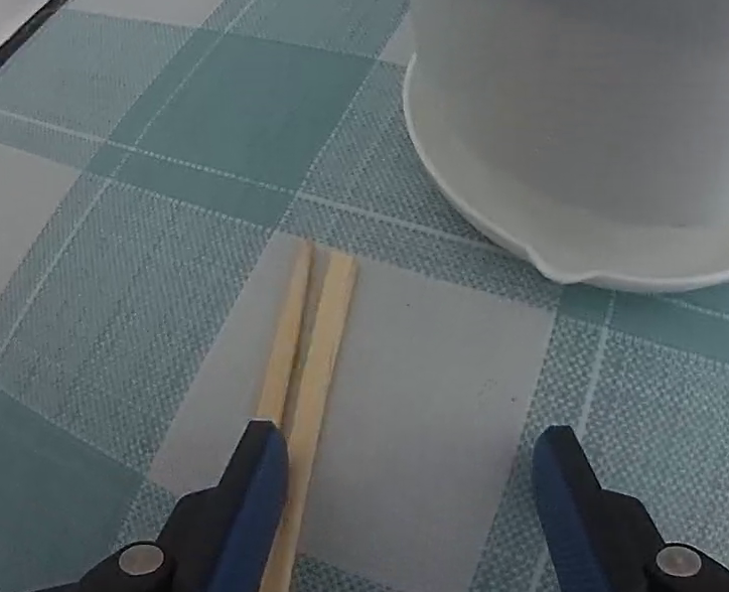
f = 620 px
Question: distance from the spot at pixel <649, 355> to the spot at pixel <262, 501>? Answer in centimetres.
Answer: 9.0 cm

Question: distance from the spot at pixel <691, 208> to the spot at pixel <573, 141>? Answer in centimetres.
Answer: 2.9 cm

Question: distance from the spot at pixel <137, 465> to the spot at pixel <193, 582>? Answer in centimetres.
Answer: 6.3 cm

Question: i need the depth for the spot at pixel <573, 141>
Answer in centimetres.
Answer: Roughly 10.3 cm from the viewpoint.

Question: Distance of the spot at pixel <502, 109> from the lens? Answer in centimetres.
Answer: The spot at pixel <502, 109> sits about 10.8 cm away.

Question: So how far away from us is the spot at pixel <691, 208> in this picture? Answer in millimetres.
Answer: Depth: 109 mm.

